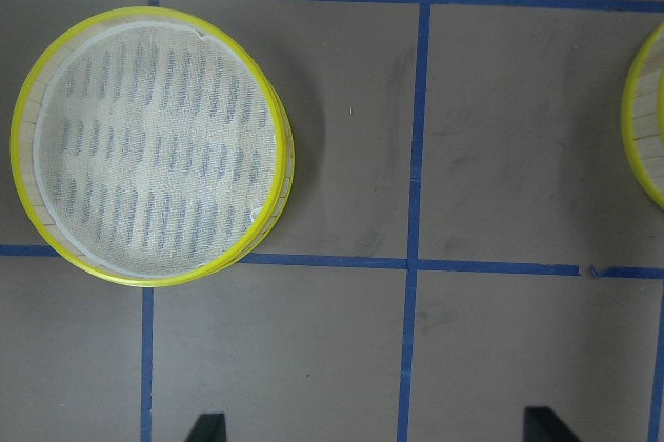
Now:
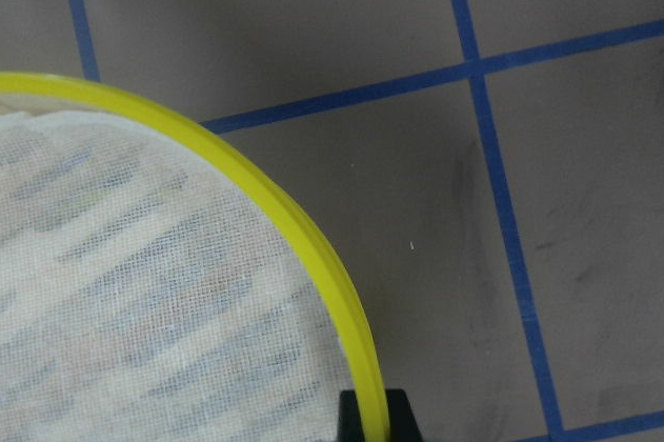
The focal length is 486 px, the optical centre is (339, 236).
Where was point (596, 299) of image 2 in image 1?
[462, 178]
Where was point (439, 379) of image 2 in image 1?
[345, 205]
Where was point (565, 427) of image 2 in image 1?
[419, 257]
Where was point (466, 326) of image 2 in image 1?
[372, 175]
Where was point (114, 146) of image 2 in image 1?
out of view
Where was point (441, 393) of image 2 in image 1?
[344, 214]
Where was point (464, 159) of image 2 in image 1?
[401, 60]
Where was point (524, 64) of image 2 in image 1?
[460, 4]
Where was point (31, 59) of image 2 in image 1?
out of view
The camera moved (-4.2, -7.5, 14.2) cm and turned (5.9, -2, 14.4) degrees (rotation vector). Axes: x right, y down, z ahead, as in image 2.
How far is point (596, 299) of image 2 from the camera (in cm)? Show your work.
In image 1: (462, 178)
Lens distortion: small
With the camera's turn undone = (462, 178) rotated by (-5.9, 2, -14.4) degrees = (467, 197)
Shift in x = 467 - 596 = -129 px
Pixels from centre = 467 - 339 = 128 px
Depth = (focal length * move right - pixels from centre * move ahead) / shift = (486 * (-4.2) - 128 * 14.2) / (-129) = (-2041.2 - 1817.6) / (-129) = -3858.8 / (-129) = 29.9 cm
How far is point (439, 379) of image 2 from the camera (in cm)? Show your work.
In image 1: (345, 205)
Lens distortion: small
With the camera's turn undone = (345, 205) rotated by (-5.9, 2, -14.4) degrees = (360, 252)
Shift in y = 252 - 379 = -127 px
Pixels from centre = 252 - 236 = 16 px
Depth = (focal length * move down - pixels from centre * move ahead) / shift = (486 * (-7.5) - 16 * 14.2) / (-127) = (-3645 - 227.2) / (-127) = -3872.2 / (-127) = 30.5 cm
